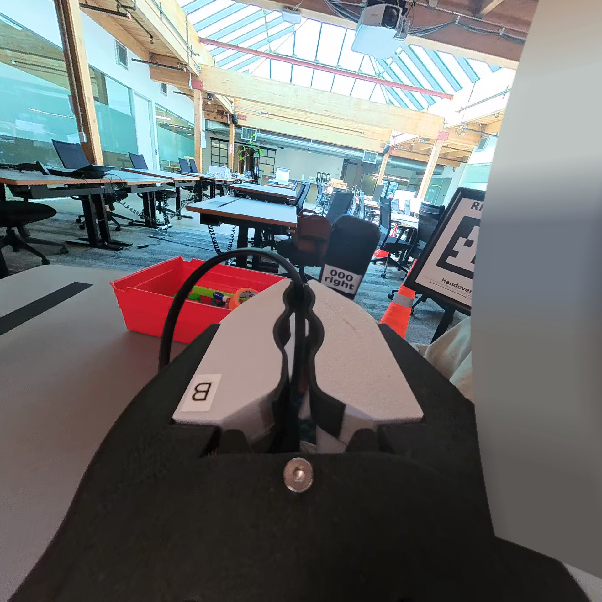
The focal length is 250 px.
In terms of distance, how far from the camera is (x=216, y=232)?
4343 mm

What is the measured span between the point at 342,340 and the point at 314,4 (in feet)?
15.327

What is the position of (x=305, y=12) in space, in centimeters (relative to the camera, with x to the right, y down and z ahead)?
(5.2, -356.2, 312.0)

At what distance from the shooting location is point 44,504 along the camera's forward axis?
9.49 inches

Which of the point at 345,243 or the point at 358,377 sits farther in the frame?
the point at 345,243

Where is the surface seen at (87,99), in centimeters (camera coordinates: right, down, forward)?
(-289.1, -273.4, 342.3)

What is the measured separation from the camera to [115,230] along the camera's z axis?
347.7 centimetres

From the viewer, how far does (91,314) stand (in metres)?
0.528

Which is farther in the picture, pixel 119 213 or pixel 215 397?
pixel 119 213

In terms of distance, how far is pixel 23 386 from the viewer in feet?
1.151

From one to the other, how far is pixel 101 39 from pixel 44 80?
160.8 centimetres

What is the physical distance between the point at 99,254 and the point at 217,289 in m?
2.843

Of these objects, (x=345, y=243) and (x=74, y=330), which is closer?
(x=345, y=243)

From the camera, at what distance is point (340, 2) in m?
3.007

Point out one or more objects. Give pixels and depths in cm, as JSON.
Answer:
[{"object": "red bin", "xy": [146, 309], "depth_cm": 45.8}, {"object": "framed sign", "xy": [456, 247], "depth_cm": 69.7}, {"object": "grey table", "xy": [49, 374], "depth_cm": 37.5}, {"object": "orange cone", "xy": [399, 309], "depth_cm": 152.3}]

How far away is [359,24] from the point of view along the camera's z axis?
2.676 m

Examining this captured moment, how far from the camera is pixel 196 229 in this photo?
4.306m

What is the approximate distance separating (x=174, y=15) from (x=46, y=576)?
24.845ft
